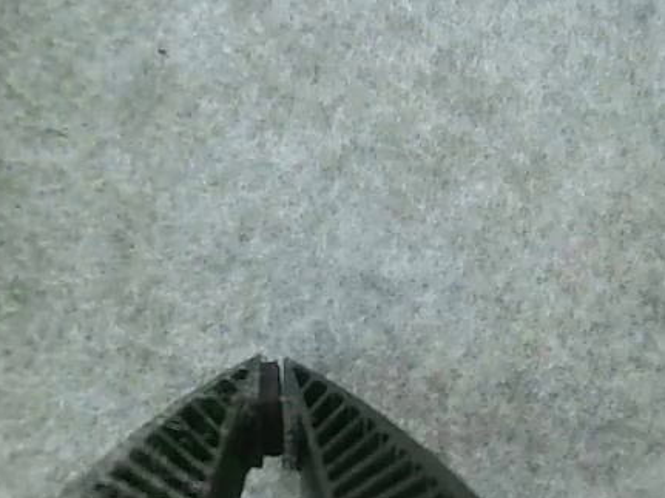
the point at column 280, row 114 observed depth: 14.2 cm
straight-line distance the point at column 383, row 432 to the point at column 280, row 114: 6.9 cm
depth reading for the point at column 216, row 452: 10.1 cm
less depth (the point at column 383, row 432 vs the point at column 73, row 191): The point at column 383, row 432
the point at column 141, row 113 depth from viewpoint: 14.0 cm
